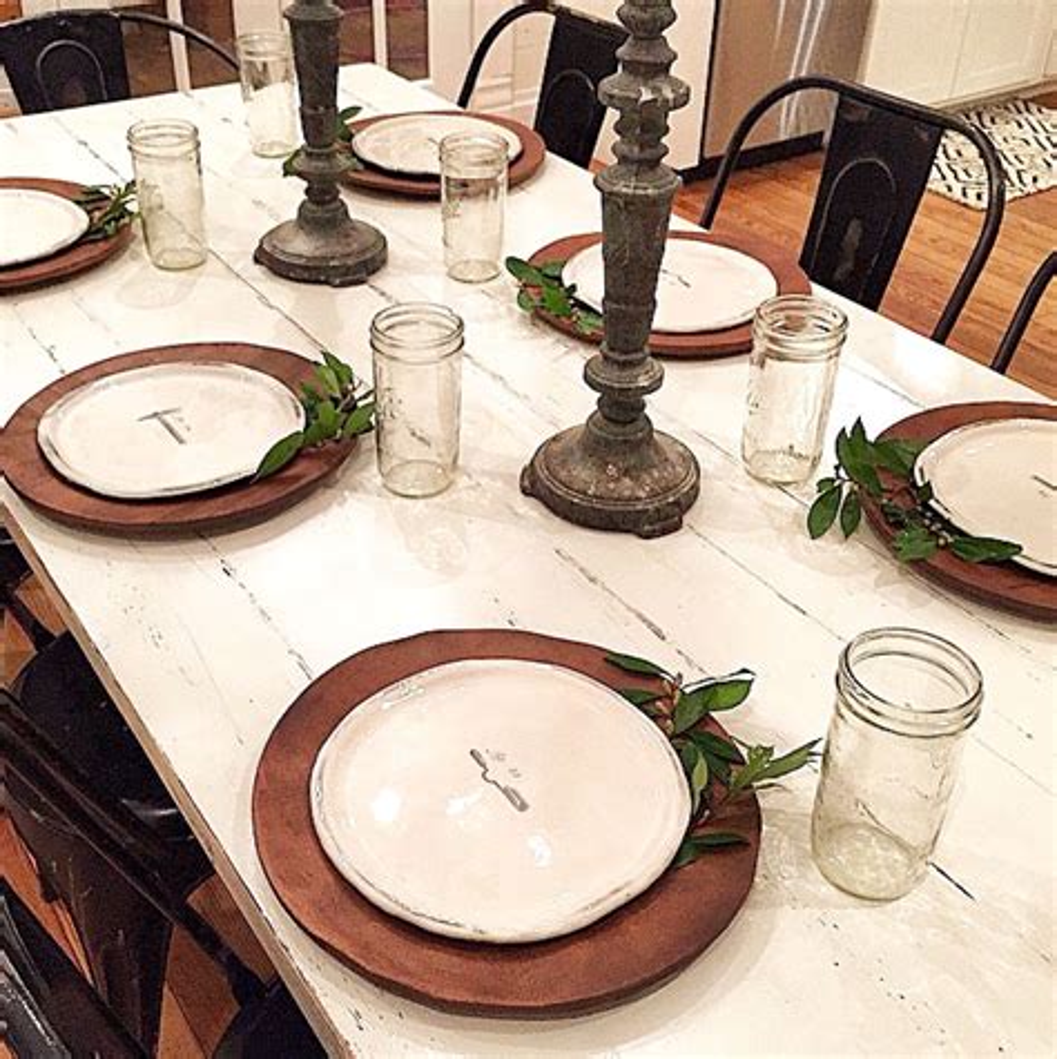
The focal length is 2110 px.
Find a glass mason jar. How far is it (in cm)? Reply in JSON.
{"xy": [890, 759], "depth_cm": 137.3}
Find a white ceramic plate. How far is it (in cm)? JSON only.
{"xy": [500, 799], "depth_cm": 141.5}
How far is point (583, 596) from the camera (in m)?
1.652
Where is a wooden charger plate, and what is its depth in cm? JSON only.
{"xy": [471, 964], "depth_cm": 131.2}
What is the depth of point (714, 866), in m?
1.378
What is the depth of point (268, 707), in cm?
153.4
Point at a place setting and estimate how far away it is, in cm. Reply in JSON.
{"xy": [514, 821], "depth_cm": 139.8}
